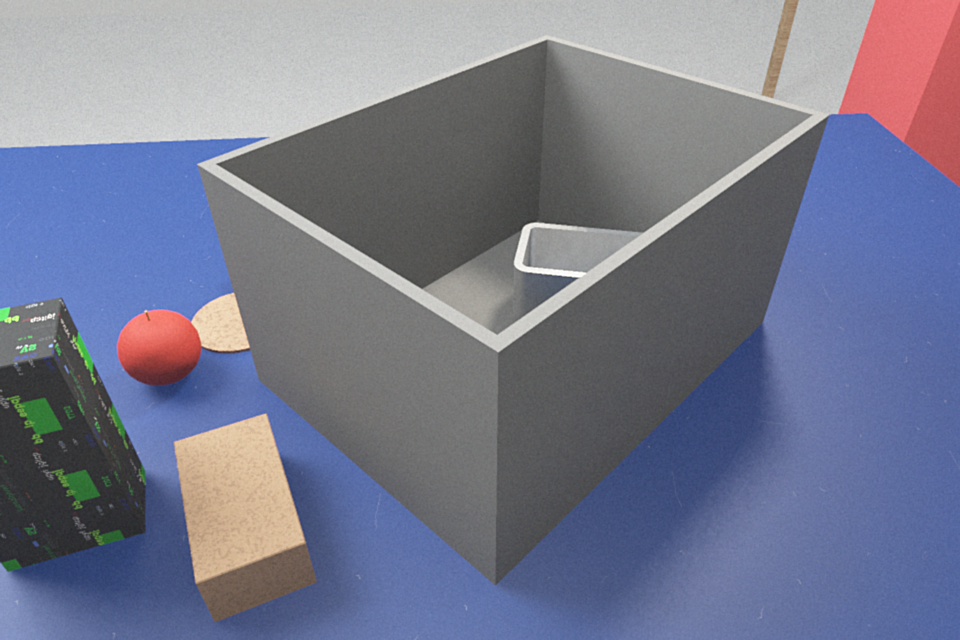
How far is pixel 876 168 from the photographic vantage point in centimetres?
97.1

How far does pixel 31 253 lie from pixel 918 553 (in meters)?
0.931

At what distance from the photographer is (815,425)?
608mm

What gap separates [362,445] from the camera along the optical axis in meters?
0.548

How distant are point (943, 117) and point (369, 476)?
1547 mm

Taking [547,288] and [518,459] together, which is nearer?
[518,459]

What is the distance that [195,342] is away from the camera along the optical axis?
639 millimetres

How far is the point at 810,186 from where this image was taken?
934 mm

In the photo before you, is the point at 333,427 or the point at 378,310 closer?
the point at 378,310

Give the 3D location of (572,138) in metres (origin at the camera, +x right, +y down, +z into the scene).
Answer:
(0.101, -0.197, 0.768)

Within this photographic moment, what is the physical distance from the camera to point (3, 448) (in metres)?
0.442

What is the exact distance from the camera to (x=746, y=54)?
391.7 cm

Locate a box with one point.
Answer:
(60, 444)

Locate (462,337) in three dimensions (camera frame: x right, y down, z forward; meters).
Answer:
(-0.009, 0.009, 0.373)

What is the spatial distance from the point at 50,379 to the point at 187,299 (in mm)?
337

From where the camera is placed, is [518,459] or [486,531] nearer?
[518,459]

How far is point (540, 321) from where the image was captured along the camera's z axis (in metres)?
0.374

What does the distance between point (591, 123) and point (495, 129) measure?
0.333 feet
